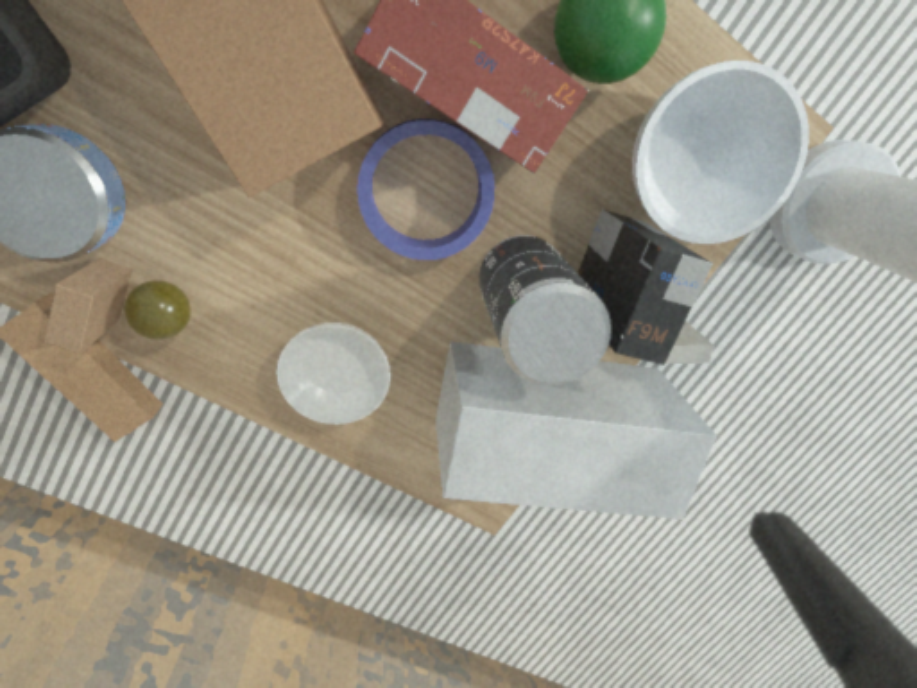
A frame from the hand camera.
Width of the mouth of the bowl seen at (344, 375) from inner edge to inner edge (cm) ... 8.1
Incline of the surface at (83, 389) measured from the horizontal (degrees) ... 0
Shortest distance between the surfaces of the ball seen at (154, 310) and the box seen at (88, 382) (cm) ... 4.3
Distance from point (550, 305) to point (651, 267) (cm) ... 6.4
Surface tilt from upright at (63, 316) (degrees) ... 90
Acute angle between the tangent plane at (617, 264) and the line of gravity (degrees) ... 0
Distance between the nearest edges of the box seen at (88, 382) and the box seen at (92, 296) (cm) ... 1.2
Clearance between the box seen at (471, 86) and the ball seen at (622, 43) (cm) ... 0.7
